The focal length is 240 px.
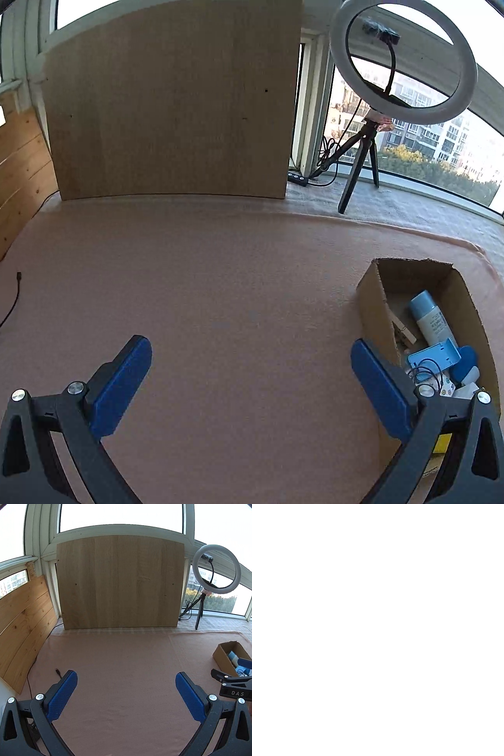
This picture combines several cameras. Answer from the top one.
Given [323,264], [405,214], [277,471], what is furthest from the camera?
[405,214]

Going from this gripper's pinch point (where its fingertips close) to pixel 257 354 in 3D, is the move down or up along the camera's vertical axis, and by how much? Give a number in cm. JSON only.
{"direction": "down", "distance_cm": 6.9}

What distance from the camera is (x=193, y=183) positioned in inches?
17.84

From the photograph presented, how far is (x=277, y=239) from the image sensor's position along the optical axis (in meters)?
0.380

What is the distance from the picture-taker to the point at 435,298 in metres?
0.302

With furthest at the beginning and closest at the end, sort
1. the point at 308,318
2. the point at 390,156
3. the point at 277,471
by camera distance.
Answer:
the point at 390,156, the point at 308,318, the point at 277,471

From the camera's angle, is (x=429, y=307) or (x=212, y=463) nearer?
(x=212, y=463)

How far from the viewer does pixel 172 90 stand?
0.345 metres

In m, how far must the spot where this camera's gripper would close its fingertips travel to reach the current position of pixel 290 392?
0.145

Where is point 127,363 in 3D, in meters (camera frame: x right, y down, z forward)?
(-0.050, 0.043, 0.078)

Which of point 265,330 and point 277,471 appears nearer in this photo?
point 277,471

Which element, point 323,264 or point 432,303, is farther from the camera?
point 323,264

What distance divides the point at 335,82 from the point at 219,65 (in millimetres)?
259

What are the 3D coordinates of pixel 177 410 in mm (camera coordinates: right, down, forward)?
(-78, 163, 201)

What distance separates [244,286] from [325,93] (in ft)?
1.358

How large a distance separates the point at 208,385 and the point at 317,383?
119 mm

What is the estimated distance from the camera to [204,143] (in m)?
0.405

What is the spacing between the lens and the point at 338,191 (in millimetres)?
504

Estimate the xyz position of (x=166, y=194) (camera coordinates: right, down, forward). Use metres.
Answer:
(-0.175, -0.121, 0.467)

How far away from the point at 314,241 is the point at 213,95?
308 mm

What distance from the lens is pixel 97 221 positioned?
1.340 ft

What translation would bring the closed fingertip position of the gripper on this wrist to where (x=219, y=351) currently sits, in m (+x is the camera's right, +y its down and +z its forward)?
(-0.036, 0.066, 0.126)

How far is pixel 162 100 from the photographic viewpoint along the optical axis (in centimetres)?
35.5

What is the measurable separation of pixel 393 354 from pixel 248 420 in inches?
6.32

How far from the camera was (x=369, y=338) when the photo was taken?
0.837ft

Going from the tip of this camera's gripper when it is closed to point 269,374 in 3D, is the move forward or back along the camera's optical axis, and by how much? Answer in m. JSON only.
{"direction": "forward", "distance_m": 0.109}

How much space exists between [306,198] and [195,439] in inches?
17.68
